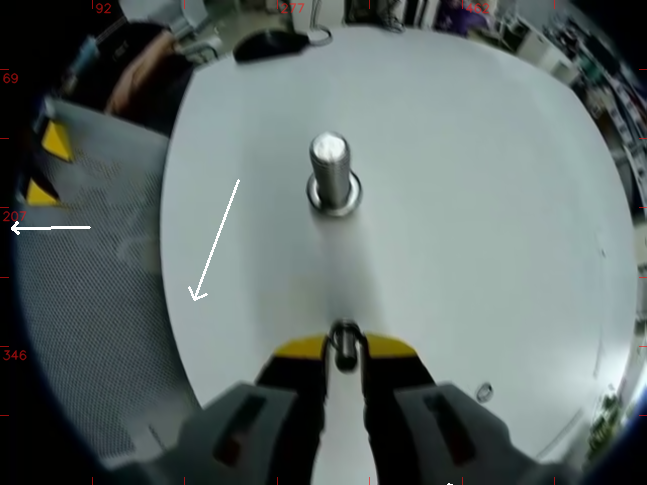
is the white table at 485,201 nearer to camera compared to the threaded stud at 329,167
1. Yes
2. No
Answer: 2
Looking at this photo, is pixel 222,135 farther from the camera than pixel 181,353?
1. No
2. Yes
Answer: 2
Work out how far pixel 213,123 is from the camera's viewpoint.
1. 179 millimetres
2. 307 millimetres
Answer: 1
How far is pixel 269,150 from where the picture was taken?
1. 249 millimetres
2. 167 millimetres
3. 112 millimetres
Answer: 2
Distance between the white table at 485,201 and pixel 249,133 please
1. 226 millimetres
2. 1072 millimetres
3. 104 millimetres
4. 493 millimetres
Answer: 1
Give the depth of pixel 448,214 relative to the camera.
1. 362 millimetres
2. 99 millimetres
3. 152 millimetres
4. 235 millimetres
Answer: 3
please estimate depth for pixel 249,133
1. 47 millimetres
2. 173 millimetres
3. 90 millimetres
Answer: 2
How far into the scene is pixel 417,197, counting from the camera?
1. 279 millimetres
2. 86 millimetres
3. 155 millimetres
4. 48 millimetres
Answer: 3
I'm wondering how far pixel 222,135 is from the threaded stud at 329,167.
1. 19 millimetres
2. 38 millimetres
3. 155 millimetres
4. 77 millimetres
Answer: 3
